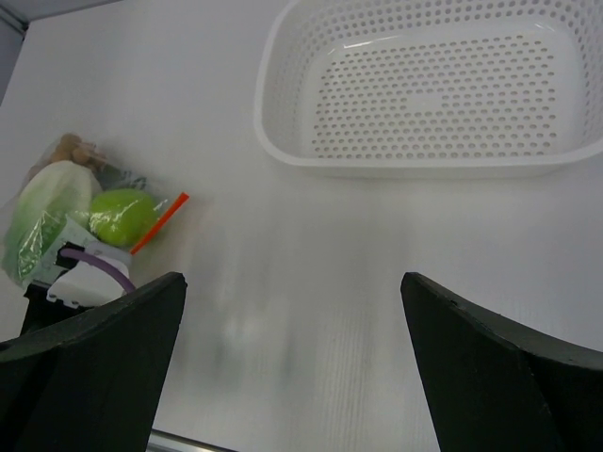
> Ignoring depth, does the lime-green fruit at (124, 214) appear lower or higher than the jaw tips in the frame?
In the frame, the lime-green fruit at (124, 214) appears higher than the jaw tips.
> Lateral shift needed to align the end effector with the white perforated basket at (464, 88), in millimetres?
195 millimetres to the right to line up with the white perforated basket at (464, 88).
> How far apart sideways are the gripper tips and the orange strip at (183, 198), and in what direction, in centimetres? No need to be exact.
Around 15 centimetres to the left.
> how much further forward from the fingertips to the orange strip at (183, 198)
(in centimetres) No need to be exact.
Around 26 centimetres to go.
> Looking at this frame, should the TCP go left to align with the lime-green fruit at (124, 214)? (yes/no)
yes
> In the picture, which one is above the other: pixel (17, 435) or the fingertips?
The fingertips appear above pixel (17, 435) in the picture.
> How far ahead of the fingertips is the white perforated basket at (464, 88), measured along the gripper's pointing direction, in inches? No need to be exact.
13 inches forward.
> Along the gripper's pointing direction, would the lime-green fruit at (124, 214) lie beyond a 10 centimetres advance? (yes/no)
yes
